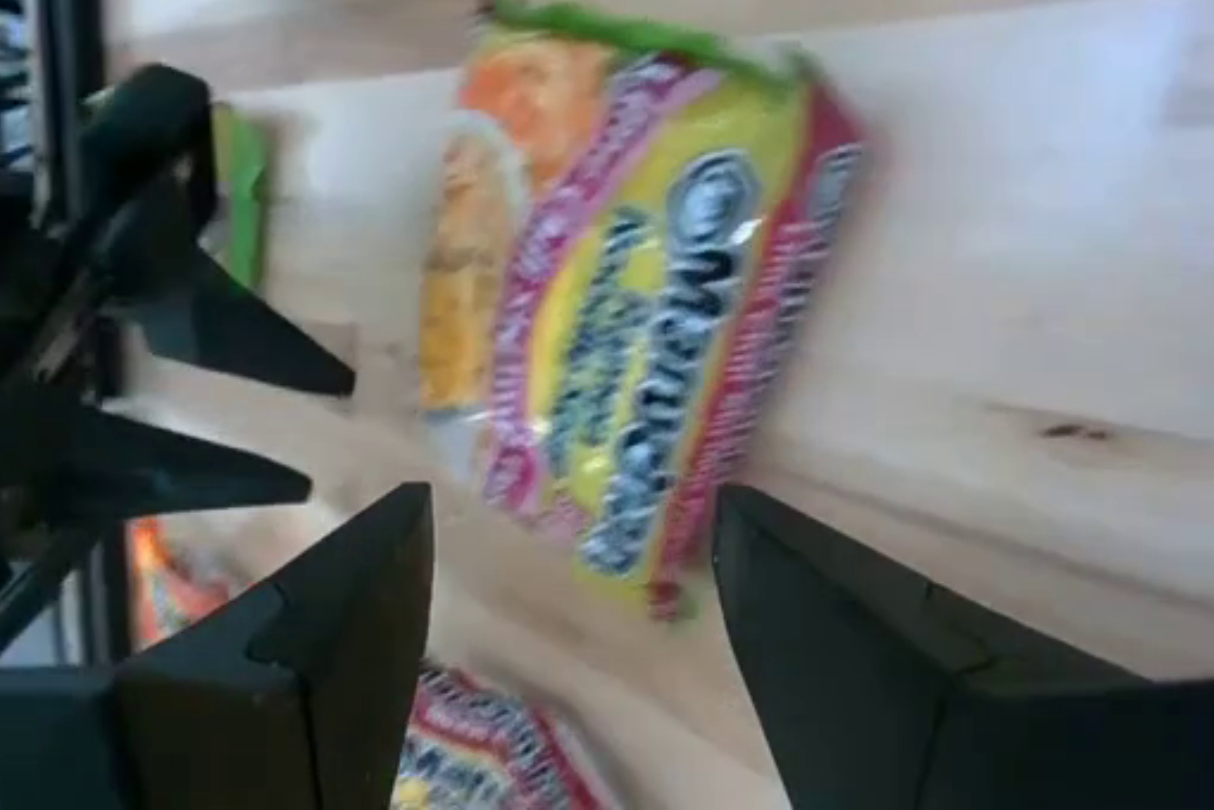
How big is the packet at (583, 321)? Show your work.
Actual size ≈ 12.2 cm
Endpoints: (509, 511), (696, 34)
Apparent size = √((696 − 509)² + (511 − 34)²) = 512 px
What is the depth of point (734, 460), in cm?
18.4
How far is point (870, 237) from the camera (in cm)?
16.1
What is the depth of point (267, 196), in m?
0.348
